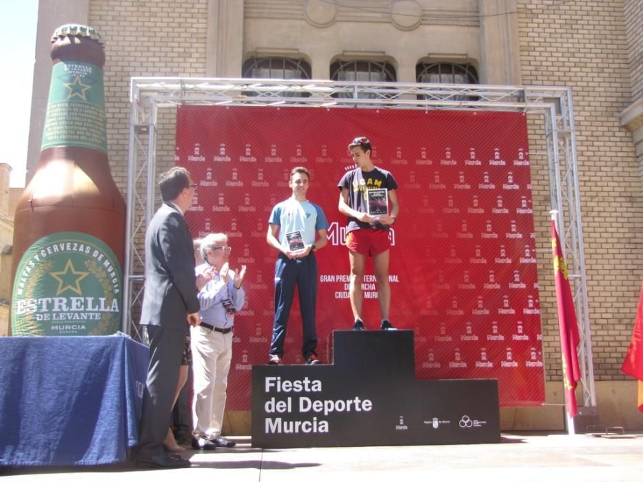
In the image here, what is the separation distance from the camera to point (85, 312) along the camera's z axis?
649 cm

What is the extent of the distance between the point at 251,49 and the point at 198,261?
341 centimetres

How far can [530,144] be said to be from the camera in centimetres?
815

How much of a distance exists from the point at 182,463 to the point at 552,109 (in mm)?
5750

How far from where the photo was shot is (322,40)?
8.60 m

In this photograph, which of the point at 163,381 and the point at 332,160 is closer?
the point at 163,381

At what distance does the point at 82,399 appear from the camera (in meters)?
3.92

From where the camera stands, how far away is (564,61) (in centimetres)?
848

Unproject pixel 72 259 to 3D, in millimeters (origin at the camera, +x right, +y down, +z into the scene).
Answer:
(-2530, 186, 6539)

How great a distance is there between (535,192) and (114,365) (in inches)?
229

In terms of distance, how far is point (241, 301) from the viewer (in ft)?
17.4

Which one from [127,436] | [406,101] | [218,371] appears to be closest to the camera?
[127,436]

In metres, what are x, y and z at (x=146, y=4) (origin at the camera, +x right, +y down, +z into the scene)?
(-2.25, -3.05, 8.28)

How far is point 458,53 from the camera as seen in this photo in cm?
874

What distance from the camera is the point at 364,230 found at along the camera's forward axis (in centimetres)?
598

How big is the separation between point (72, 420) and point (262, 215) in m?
3.76

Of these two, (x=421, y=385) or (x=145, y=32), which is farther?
(x=145, y=32)

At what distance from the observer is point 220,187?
7312 mm

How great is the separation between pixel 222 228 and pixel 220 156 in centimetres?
84

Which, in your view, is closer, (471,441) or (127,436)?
(127,436)

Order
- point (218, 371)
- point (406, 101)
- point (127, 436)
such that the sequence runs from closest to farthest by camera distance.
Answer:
point (127, 436), point (218, 371), point (406, 101)

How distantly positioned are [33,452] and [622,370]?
6.00 meters

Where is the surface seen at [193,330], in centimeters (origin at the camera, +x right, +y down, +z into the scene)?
(-106, 74, 534)
